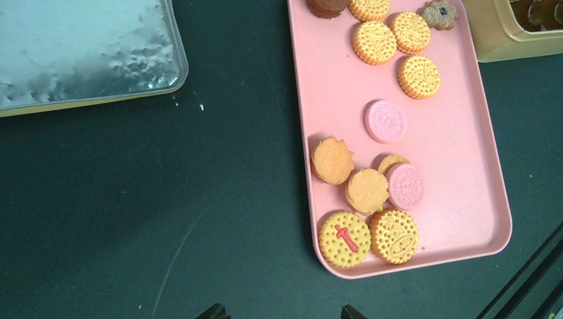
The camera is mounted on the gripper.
Which direction word would guide someone correctly about where the lid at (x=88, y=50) is relative to the pink cookie at (x=386, y=122), right or left?
(a) right
(b) left
b
To crop the pink cookie at (x=386, y=122) out of the photo while keeping the lid, which edge should you trim from: bottom or top?
(a) top
(b) bottom
b
Cropping away the half of the image without the part of the pink tray at (x=462, y=217), which half would be kept, left or right?
(a) left
(b) right
b
Which way, left or right, should the brown flower-shaped cookie at (x=440, y=13) be pushed, as seen from the camera, to bring it to the middle of the picture?
(a) left
(b) right
a
In pixel coordinates where y counts downward from the top row, which of the brown flower-shaped cookie at (x=440, y=13) or the pink cookie at (x=386, y=122) has the larger y value?
(a) the brown flower-shaped cookie
(b) the pink cookie
b
